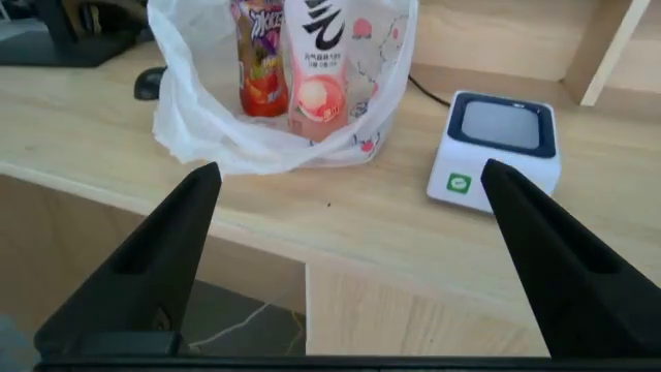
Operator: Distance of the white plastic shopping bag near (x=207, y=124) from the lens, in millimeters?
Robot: 328 mm
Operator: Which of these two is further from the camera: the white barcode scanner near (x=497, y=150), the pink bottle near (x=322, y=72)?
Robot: The pink bottle
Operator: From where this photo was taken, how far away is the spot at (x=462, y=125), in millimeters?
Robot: 319 mm
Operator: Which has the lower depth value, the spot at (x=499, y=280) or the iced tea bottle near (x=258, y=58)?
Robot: The spot at (x=499, y=280)
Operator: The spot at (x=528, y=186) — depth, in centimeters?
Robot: 10.9 cm
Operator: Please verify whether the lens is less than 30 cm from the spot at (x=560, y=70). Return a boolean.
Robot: False
